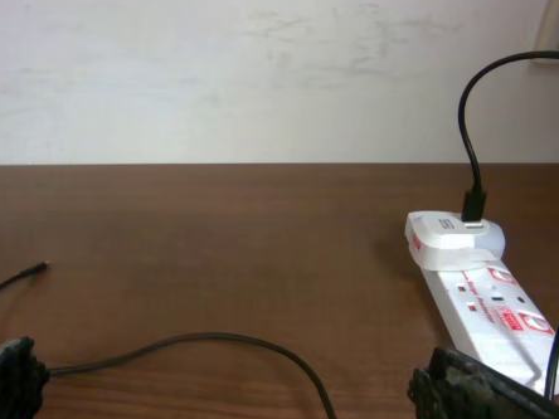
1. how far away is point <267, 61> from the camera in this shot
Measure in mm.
About 554 mm.
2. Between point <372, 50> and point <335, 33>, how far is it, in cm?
About 5.4 cm.
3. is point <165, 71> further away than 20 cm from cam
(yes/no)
Yes.
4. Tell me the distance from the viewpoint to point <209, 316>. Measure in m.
About 0.341 m.
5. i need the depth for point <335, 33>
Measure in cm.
About 54.0 cm.
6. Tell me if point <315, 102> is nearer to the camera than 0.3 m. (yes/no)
No.
